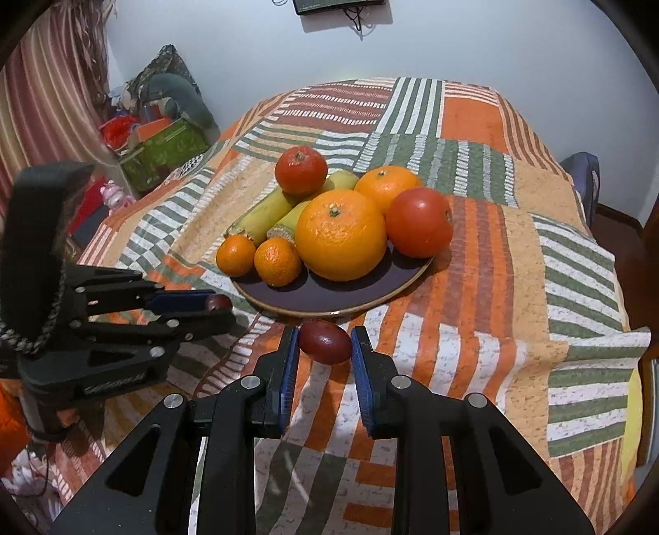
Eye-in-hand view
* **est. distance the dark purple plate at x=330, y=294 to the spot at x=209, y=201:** 210 millimeters
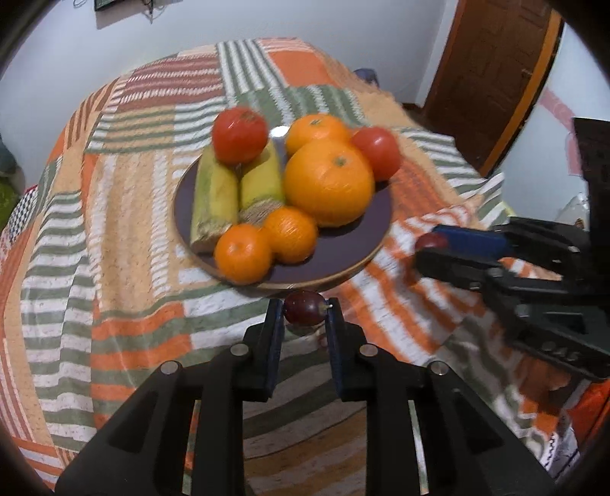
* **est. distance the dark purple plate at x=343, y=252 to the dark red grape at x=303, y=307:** 65 millimeters
